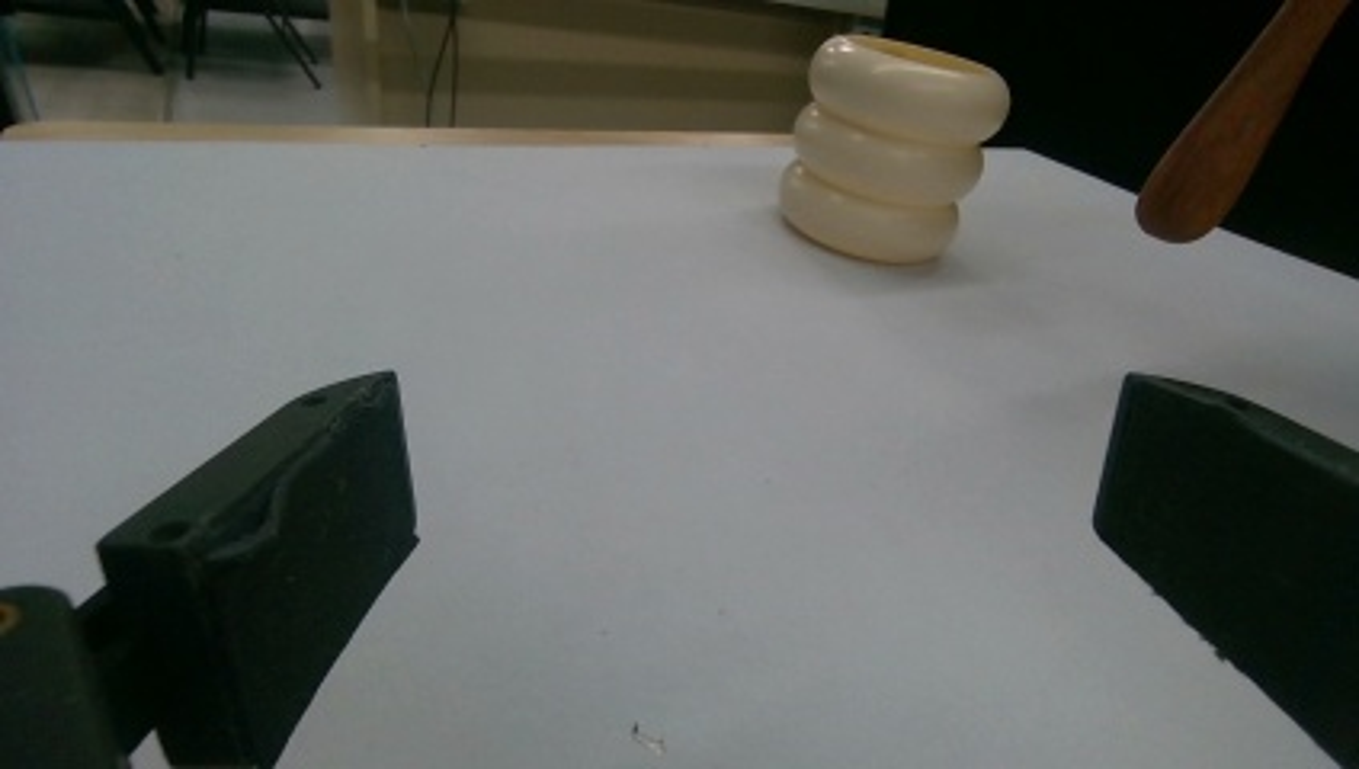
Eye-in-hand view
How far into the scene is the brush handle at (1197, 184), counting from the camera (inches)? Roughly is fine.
10 inches

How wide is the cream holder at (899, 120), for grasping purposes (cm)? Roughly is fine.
10 centimeters

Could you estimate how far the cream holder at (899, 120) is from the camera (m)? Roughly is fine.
0.34 meters

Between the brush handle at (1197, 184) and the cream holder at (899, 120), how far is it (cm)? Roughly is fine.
13 centimeters

